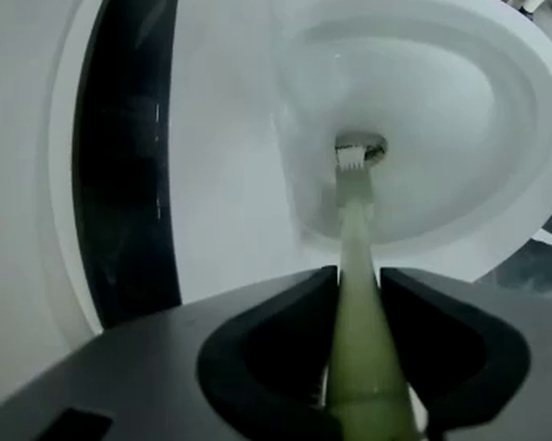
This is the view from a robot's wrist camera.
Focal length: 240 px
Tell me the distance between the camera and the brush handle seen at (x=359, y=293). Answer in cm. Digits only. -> 10.5
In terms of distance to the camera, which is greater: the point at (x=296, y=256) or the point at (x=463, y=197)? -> point at (x=463, y=197)
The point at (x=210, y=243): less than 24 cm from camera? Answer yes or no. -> yes
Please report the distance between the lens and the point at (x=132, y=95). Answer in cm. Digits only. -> 12.4
